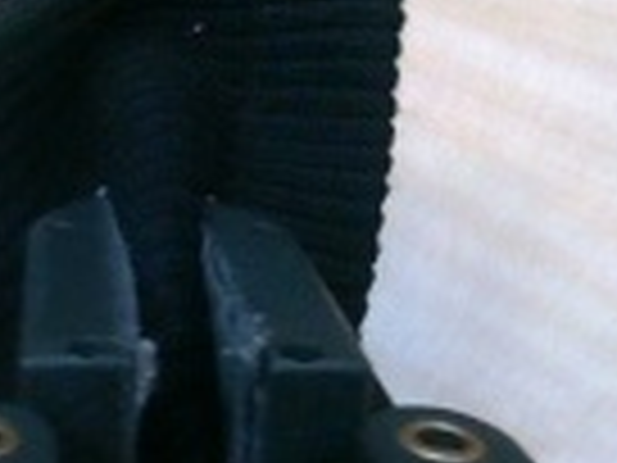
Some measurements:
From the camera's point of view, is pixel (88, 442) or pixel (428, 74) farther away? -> It's pixel (428, 74).
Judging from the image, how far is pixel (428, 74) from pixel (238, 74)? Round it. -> Best guess: 0.10 m.
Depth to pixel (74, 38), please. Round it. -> Depth: 0.10 m.
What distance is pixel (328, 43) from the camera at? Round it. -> Roughly 0.10 m from the viewpoint.
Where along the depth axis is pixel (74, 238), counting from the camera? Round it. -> Approximately 0.09 m.
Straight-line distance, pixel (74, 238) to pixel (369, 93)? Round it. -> About 0.03 m.
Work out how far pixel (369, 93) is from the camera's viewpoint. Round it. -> Depth: 0.10 m.
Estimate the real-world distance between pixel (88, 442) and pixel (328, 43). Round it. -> I'd say 0.05 m.
